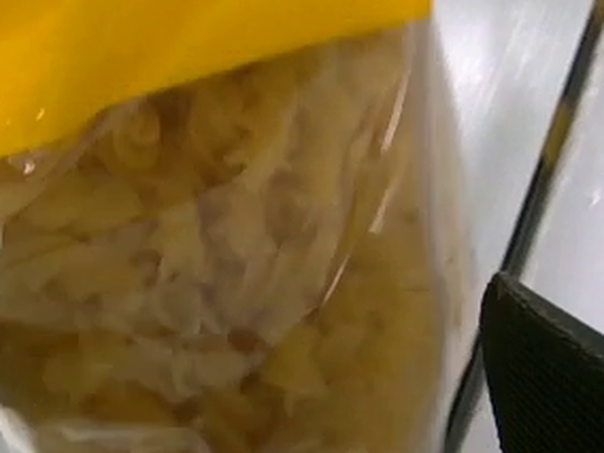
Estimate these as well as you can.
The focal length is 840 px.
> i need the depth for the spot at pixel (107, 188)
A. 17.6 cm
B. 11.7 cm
B. 11.7 cm
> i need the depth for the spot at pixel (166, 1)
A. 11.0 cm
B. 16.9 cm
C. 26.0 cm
A. 11.0 cm
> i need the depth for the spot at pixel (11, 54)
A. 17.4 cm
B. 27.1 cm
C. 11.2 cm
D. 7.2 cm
C. 11.2 cm
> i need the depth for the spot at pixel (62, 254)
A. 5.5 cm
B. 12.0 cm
B. 12.0 cm
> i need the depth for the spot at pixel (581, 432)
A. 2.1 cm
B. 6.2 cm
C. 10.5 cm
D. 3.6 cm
C. 10.5 cm
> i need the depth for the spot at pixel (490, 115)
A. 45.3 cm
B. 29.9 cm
A. 45.3 cm
